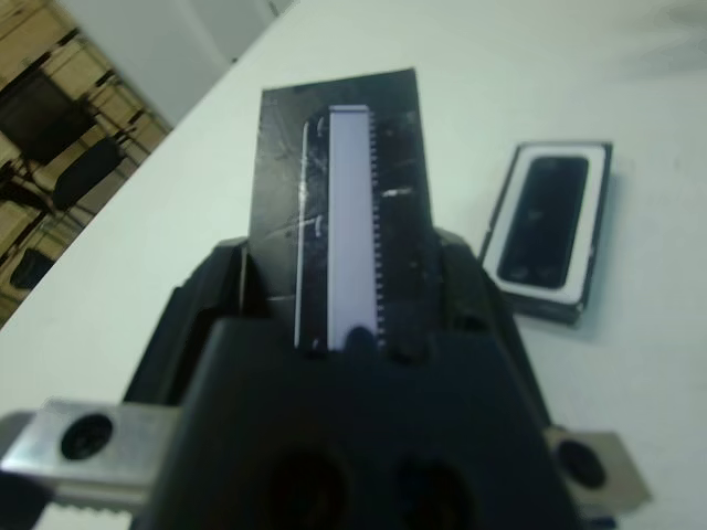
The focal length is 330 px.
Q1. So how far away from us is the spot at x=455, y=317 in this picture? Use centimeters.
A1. 7.4 centimeters

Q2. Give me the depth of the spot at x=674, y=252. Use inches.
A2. 5.9 inches

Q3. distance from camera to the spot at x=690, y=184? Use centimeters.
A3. 16.4 centimeters

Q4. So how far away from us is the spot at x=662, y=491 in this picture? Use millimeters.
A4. 110 millimeters

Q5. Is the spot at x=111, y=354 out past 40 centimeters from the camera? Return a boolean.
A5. false

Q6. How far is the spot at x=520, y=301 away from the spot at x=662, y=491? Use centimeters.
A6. 8.4 centimeters

